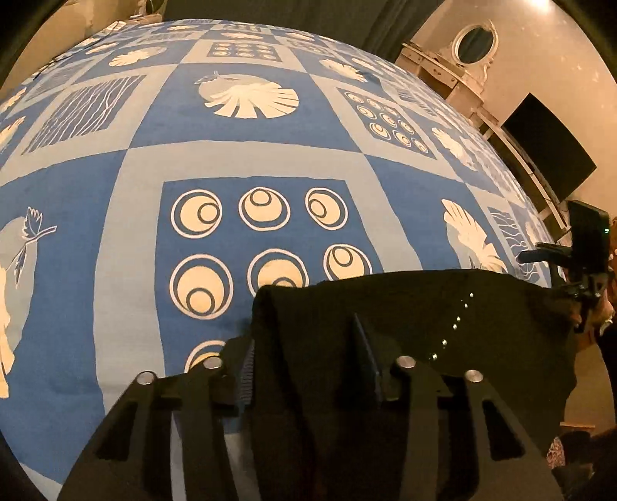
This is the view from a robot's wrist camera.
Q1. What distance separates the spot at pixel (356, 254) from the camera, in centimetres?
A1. approximately 16 centimetres

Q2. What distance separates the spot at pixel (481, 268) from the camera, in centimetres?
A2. approximately 22 centimetres

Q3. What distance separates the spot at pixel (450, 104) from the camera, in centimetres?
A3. approximately 163 centimetres

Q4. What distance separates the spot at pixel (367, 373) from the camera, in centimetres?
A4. approximately 8 centimetres

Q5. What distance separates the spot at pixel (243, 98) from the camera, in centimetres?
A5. approximately 22 centimetres

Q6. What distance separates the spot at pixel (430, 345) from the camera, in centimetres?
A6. approximately 13 centimetres

